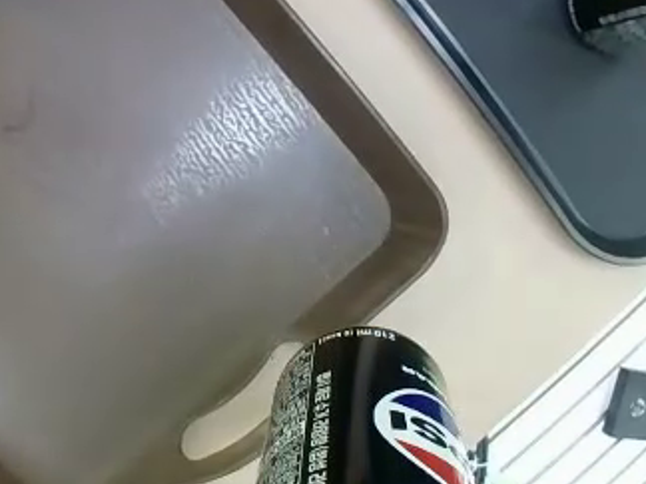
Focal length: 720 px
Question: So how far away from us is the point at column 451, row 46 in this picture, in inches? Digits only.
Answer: 14.5

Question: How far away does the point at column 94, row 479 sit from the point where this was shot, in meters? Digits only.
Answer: 0.364

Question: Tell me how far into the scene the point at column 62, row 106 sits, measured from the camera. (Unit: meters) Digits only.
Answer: 0.339

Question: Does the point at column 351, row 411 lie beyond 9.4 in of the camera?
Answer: no

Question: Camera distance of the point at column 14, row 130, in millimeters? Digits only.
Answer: 336

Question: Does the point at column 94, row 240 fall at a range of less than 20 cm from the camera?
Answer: no

